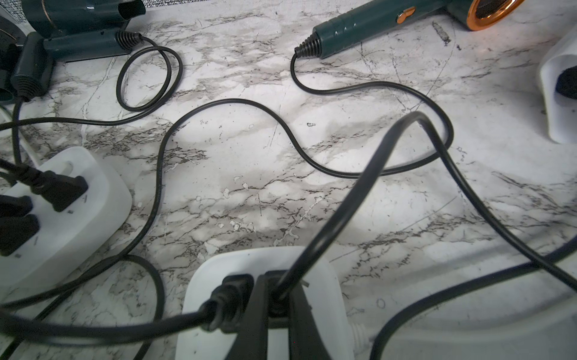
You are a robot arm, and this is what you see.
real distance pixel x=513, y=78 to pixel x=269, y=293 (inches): 11.6
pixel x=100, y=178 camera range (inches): 6.8
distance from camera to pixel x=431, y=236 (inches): 5.8
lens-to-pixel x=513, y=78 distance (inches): 7.9
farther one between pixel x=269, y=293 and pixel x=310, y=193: pixel x=310, y=193
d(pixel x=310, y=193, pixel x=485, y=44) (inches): 10.1
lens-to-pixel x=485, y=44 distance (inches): 8.8
